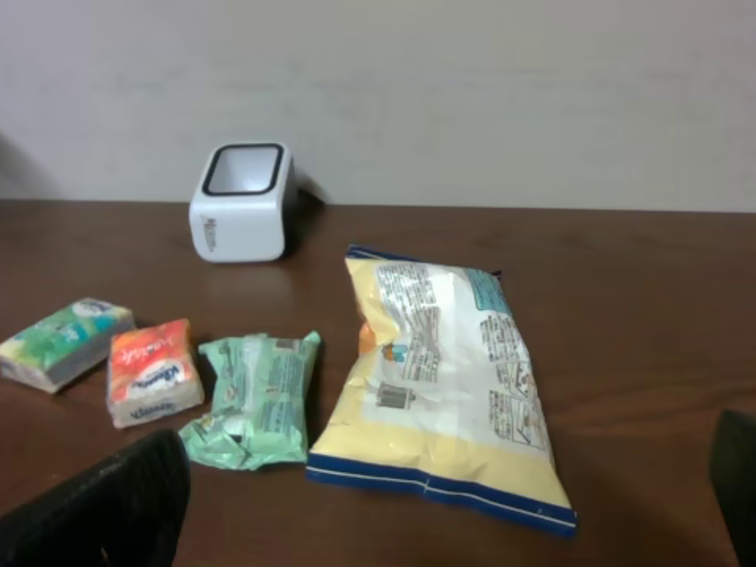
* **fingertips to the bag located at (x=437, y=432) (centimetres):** 15
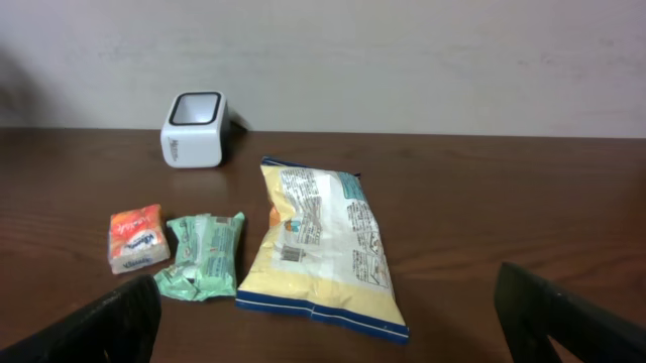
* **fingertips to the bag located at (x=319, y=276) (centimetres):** 15
